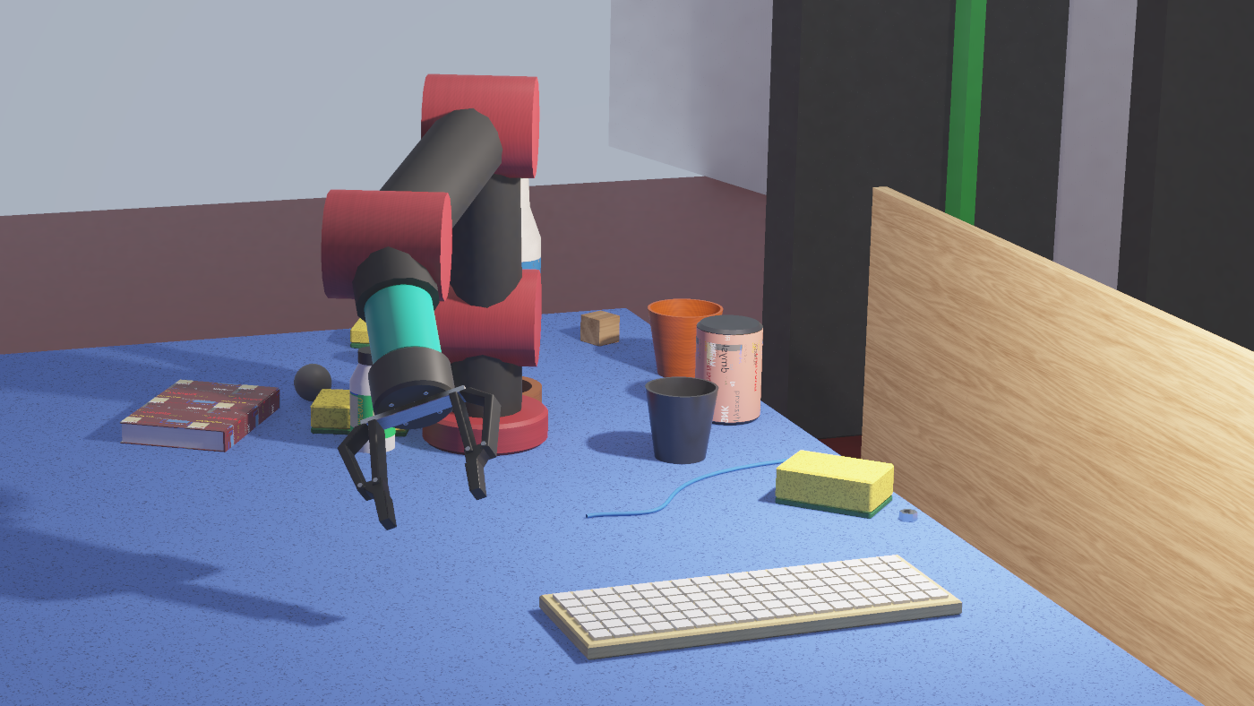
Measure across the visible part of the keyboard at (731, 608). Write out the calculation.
Real size ≈ 35.8 cm
Endpoints: (559, 628), (939, 585)
Size in the image = √((939 − 559)² + (628 − 585)²) = 382 px
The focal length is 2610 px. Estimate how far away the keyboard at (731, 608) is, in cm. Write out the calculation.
Depth = focal length × real size ÷ size in the image = 2610 × 35.8 ÷ 382 = 244.6 cm
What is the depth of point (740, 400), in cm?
289.5
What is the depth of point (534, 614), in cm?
233.5
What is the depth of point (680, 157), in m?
7.944
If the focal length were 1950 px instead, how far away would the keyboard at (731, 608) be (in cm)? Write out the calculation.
Depth = focal length × real size ÷ size in the image = 1950 × 35.8 ÷ 382 = 182.7 cm
